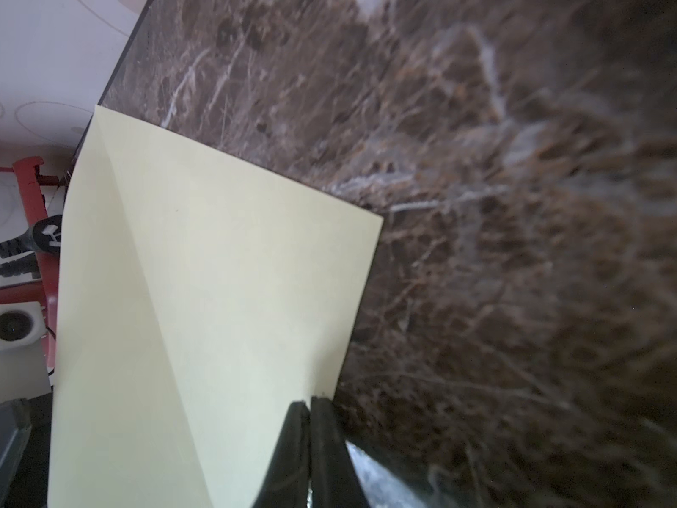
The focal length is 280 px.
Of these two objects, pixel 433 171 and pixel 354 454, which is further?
pixel 354 454

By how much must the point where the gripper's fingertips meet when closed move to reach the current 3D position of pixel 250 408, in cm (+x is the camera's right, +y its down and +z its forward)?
(-2.8, 0.9, 2.0)

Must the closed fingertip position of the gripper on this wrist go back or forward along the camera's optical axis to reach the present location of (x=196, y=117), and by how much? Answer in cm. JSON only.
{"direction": "forward", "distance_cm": 2.1}

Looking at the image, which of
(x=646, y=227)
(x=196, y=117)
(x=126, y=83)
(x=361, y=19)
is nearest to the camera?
(x=646, y=227)

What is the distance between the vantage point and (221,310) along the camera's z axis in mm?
118

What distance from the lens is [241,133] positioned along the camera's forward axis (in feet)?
0.329

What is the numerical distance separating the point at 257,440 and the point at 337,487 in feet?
0.220

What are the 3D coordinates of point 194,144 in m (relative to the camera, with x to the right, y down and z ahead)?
(-0.065, -0.045, 0.120)

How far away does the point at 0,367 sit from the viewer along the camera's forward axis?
18.1 cm

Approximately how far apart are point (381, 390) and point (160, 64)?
16.2 cm

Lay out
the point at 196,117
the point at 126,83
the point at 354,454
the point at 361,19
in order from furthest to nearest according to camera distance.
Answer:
the point at 126,83, the point at 196,117, the point at 354,454, the point at 361,19

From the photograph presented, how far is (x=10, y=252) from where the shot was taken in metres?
0.229

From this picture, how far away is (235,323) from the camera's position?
0.114 metres

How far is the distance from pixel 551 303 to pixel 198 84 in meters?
0.134

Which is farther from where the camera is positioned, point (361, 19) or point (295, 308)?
point (295, 308)

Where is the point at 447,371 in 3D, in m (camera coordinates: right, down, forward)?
(0.025, 0.026, 0.070)

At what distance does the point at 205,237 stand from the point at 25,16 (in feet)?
0.648

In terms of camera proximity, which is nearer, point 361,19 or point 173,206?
point 361,19

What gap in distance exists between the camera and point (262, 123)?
0.306ft

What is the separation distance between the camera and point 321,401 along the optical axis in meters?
0.089

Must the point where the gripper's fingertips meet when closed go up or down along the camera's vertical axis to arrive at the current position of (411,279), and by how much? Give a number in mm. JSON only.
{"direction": "up", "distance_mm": 44}

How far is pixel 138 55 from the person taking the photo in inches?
5.51

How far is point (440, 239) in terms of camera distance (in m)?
0.066

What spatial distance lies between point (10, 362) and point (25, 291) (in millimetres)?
94

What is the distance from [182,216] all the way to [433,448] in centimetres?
13.1

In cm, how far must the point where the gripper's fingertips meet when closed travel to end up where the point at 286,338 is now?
2.5

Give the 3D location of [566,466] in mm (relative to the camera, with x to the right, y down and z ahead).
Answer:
(43, 38, 59)
